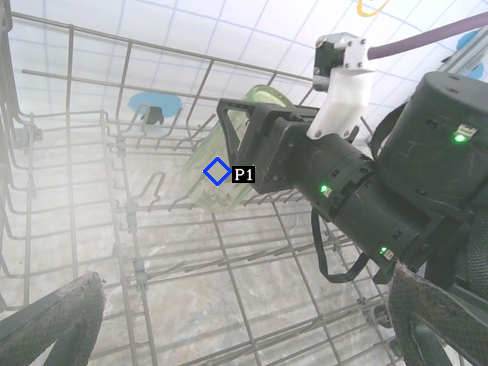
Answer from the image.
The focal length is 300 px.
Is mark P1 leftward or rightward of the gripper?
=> left
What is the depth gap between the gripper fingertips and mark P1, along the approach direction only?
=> about 215 mm
